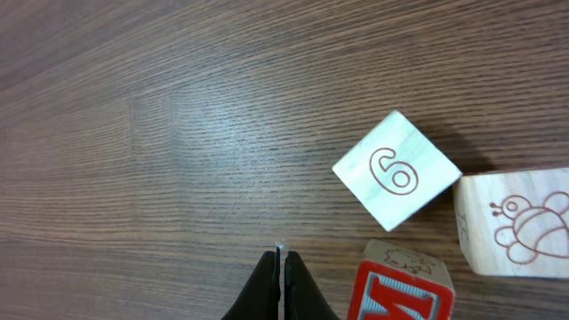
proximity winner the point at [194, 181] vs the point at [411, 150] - the point at [411, 150]
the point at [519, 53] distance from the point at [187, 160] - 16.4 centimeters
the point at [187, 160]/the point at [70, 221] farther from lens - the point at [70, 221]
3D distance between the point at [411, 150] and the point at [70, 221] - 24.2 centimeters
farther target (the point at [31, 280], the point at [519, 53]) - the point at [31, 280]
